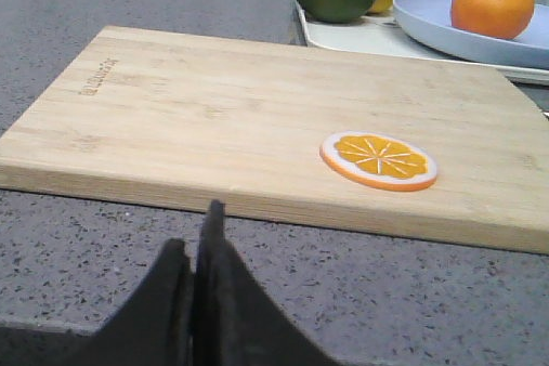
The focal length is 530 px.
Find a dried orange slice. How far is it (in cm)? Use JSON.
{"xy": [379, 160], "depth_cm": 27.3}
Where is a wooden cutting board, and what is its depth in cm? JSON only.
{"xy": [165, 119], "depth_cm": 30.6}
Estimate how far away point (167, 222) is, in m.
0.246
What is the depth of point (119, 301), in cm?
19.9
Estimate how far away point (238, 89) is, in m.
0.355
